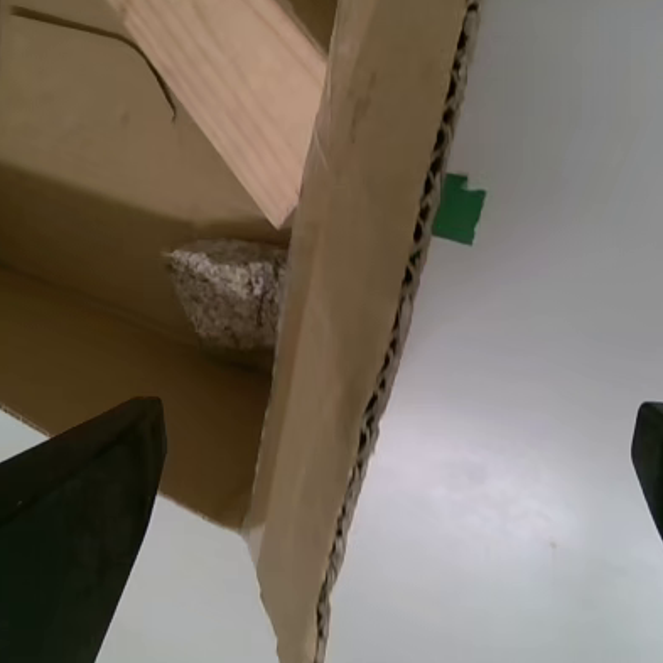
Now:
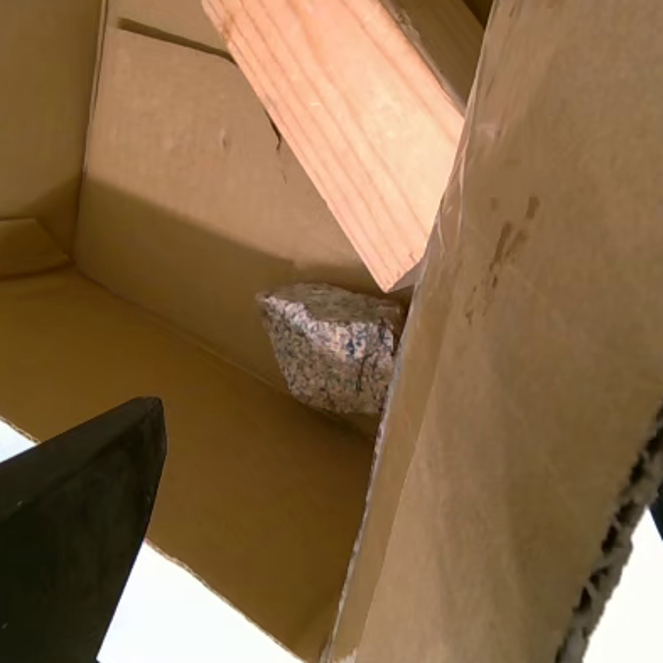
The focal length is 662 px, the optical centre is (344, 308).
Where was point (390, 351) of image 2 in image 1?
[282, 285]
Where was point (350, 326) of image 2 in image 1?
[248, 266]
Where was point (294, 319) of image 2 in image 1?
[197, 268]
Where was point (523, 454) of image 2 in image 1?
[374, 226]
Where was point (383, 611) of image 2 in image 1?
[292, 424]
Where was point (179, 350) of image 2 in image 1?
[88, 313]
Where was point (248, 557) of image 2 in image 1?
[173, 461]
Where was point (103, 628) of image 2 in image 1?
on the gripper
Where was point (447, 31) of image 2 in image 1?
[316, 4]
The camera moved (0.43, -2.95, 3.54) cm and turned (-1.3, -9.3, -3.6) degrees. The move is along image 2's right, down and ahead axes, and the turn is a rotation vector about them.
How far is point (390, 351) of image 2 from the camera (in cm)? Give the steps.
Match in image 1: (282, 285)
Lens distortion: small
Without the rotation = (282, 285) rotated by (1.3, 9.3, 3.6) degrees = (392, 270)
Parallax in y = 270 - 351 = -81 px
Pixels from centre = 270 - 308 = -38 px
Depth = (focal length × move down - pixels from centre × move ahead) / parallax = (662 × (-2.95) - (-38) × 3.54) / (-81) = (-1952.9 - (-134.52)) / (-81) = -1818.38 / (-81) = 22.4 cm
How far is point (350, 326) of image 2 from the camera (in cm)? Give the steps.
Match in image 1: (248, 266)
Lens distortion: small
Without the rotation = (248, 266) rotated by (1.3, 9.3, 3.6) degrees = (359, 249)
Parallax in y = 249 - 326 = -77 px
Pixels from centre = 249 - 308 = -59 px
Depth = (focal length × move down - pixels from centre × move ahead) / parallax = (662 × (-2.95) - (-59) × 3.54) / (-77) = (-1952.9 - (-208.86)) / (-77) = -1744.04 / (-77) = 22.6 cm
